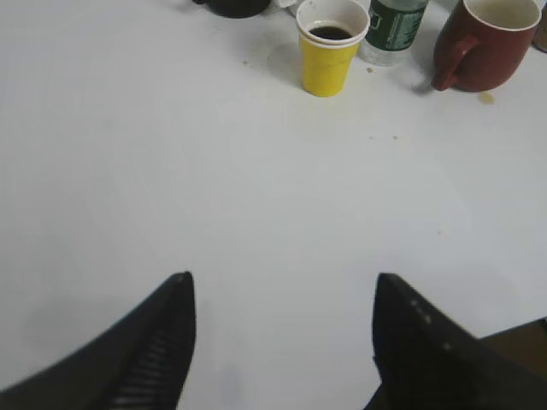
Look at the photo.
<question>How far away from the viewer does the spot at pixel (512, 284) sit? I need it in meters.</question>
<answer>0.358m</answer>
<question>Seen from the camera, which is farther off, the spot at pixel (476, 275) or the spot at pixel (233, 389)?</question>
<answer>The spot at pixel (476, 275)</answer>
<question>How far off is the spot at pixel (167, 267) from whoever took this picture? I need it in meters.</question>
<answer>0.357m</answer>
<question>Has the spot at pixel (354, 83) got more than 1m of space between it and the camera?</question>
<answer>No</answer>
<question>camera distance: the spot at pixel (204, 309) less than the spot at pixel (361, 165)?</question>
<answer>Yes</answer>
<question>How much distance lies between the spot at pixel (361, 165) and the spot at pixel (233, 389), point to point? I need it in meters.</question>
<answer>0.236m</answer>
